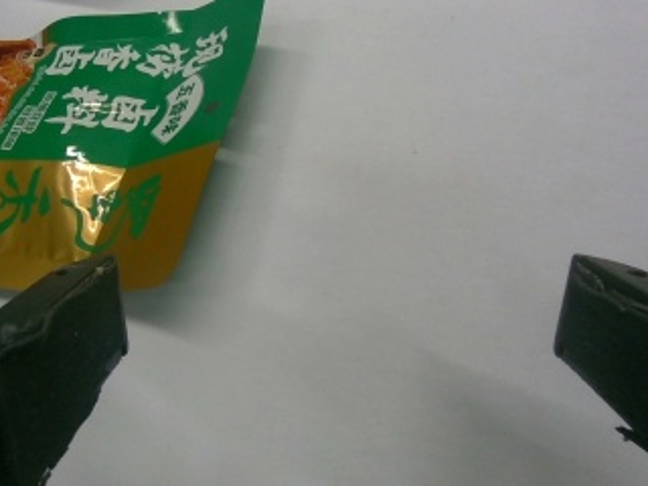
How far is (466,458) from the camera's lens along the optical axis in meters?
0.120

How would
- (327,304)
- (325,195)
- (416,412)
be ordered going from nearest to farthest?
(416,412)
(327,304)
(325,195)

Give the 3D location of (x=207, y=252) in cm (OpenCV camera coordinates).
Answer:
(-4.4, 0.3, 16.5)

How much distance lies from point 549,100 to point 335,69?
9.5cm

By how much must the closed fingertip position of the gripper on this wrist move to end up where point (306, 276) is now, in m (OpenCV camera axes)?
(-0.009, 0.005, 0.042)

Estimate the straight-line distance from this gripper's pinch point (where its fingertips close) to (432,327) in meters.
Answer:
0.046

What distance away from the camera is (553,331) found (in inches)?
5.31

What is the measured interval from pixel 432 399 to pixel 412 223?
0.201ft

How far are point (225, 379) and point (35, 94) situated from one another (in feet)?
0.582

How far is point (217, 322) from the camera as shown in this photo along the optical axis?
0.490 feet

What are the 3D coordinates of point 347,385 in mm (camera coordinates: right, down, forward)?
(7, 43, 133)

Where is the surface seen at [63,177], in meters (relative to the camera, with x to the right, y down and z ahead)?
(-0.110, -0.028, 0.180)

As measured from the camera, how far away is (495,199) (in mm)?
161

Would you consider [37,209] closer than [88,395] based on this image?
No

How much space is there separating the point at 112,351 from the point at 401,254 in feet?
0.333

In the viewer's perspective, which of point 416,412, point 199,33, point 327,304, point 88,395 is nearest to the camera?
point 88,395

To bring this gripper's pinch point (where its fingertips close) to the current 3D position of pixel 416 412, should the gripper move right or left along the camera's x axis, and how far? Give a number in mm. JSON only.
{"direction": "right", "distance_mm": 23}

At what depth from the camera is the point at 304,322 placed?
0.146 meters

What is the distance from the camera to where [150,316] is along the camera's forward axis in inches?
6.06

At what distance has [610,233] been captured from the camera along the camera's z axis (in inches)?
5.84

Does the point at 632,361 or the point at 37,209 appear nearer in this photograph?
the point at 632,361

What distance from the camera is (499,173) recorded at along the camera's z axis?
0.167m

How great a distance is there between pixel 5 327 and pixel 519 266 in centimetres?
13.9

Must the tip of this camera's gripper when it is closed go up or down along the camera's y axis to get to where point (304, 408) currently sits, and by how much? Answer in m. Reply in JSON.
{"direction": "down", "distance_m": 0.043}

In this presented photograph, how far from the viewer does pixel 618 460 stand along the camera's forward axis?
0.115m

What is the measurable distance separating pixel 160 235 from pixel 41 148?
9.2 cm

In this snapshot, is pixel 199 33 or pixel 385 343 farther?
pixel 199 33
